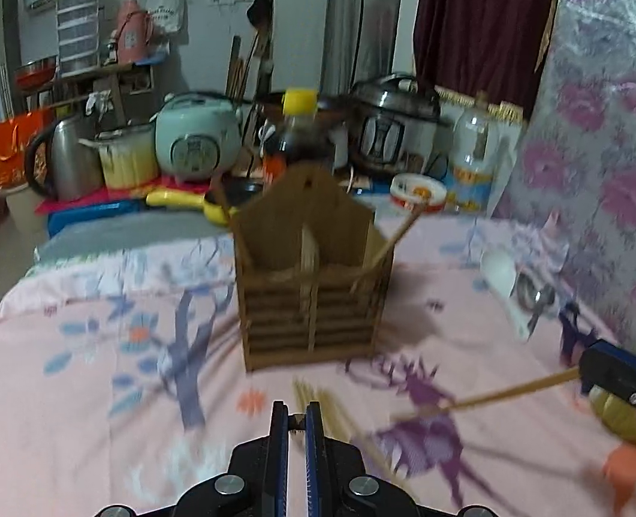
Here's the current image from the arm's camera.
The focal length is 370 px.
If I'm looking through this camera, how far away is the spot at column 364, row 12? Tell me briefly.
Roughly 1546 mm from the viewpoint.

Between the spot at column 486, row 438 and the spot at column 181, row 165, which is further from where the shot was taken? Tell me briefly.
The spot at column 181, row 165 is farther.

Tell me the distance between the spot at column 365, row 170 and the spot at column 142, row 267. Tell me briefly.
Around 633 mm, point to point.

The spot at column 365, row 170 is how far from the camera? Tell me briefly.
About 951 mm.

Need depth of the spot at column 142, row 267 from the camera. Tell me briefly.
The camera is 515 mm from the spot at column 142, row 267.

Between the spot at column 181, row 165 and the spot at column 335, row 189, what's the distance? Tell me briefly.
594 mm or so.

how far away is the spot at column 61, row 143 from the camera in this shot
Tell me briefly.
Depth: 734 mm.

